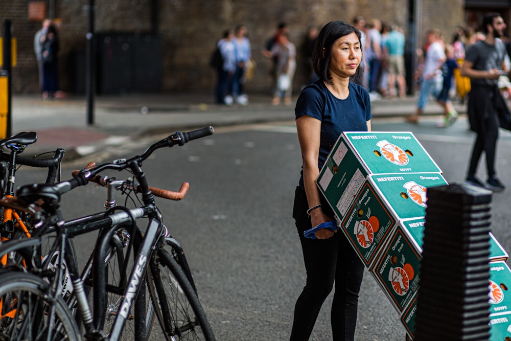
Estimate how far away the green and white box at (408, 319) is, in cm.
300.2
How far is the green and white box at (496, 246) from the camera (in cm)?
305.9
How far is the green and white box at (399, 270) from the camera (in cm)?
304.3
